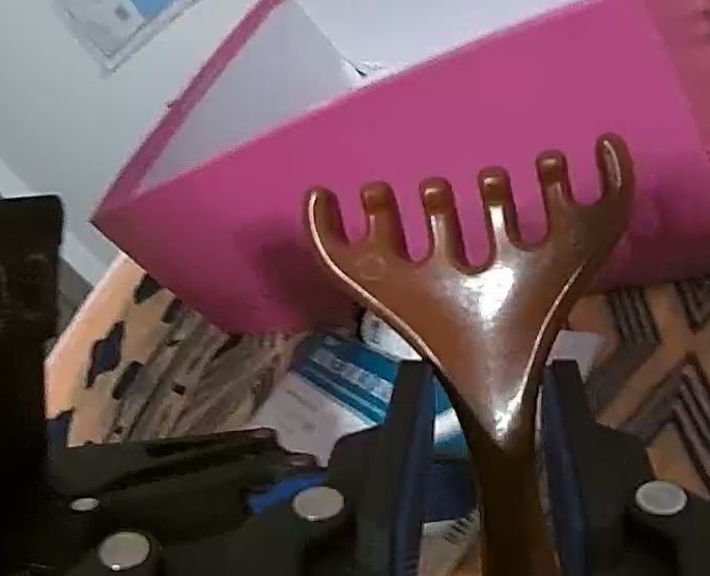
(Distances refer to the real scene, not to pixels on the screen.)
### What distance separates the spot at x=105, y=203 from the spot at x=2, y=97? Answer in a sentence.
Measured in 3D, the distance from the spot at x=105, y=203 to the spot at x=2, y=97 is 100 centimeters.

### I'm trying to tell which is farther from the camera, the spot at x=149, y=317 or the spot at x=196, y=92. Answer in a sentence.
Comparing the spot at x=196, y=92 and the spot at x=149, y=317, the more distant object is the spot at x=149, y=317.

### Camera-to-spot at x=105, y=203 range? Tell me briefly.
The depth at the spot at x=105, y=203 is 33 centimeters.

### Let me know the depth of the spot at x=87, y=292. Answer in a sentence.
In this image, the depth of the spot at x=87, y=292 is roughly 152 centimeters.

